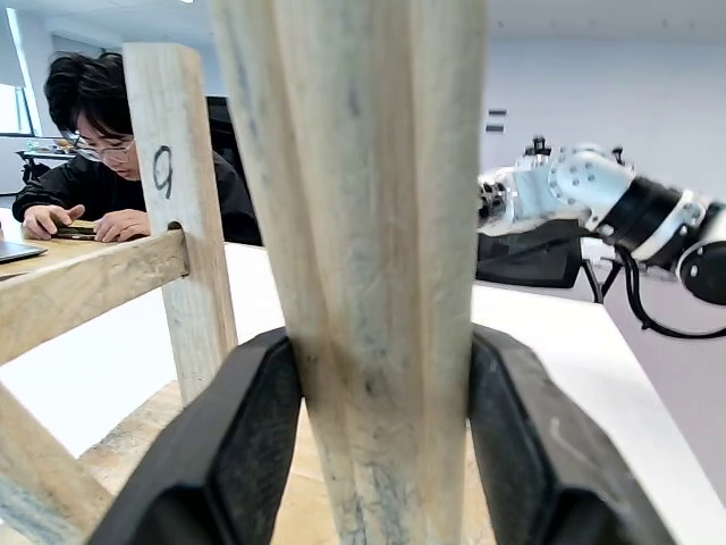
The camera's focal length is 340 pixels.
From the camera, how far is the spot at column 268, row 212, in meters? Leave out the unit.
0.071
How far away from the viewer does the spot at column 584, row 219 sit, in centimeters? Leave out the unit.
31.9
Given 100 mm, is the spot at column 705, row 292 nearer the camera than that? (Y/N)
N
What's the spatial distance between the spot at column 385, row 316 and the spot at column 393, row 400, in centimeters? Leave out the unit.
2.1
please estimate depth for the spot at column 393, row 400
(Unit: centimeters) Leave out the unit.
8.0
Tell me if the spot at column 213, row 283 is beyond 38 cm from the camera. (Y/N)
N
